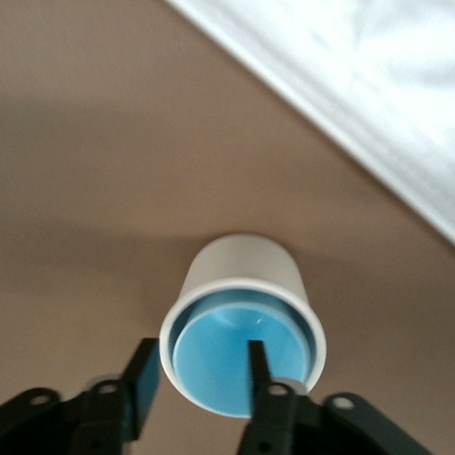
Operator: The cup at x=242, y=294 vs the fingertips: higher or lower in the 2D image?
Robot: In the 2D image, the cup at x=242, y=294 appears higher than the fingertips.
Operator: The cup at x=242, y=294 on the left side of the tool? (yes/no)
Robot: No.
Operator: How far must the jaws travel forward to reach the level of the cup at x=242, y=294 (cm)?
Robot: 3.7 cm in the pointing direction.
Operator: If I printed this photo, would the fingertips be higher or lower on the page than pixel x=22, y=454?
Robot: The fingertips are higher in the photo.
